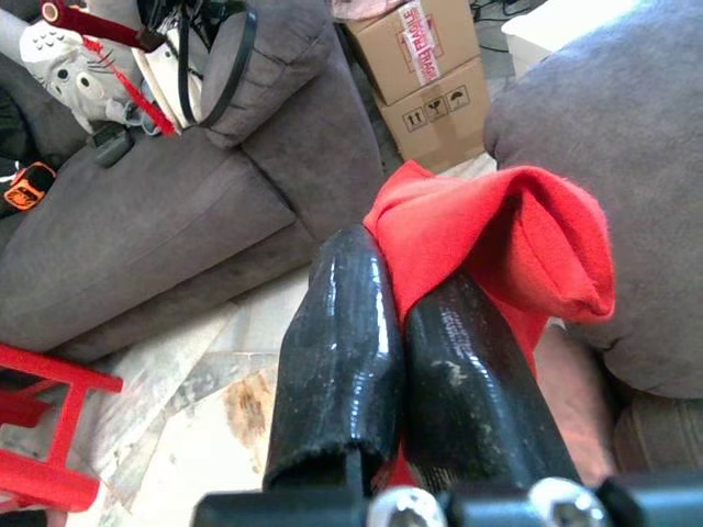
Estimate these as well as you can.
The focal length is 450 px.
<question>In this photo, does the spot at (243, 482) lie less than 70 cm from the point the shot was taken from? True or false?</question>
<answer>False.</answer>
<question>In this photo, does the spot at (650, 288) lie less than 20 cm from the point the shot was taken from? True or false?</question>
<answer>False.</answer>
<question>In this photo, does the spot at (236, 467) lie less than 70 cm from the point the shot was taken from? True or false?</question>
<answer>False.</answer>
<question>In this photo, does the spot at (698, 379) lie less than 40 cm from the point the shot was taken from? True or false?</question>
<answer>True.</answer>
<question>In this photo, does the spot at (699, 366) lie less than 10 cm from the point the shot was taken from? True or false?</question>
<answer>False.</answer>
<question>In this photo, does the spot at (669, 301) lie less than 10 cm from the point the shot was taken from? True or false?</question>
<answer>False.</answer>
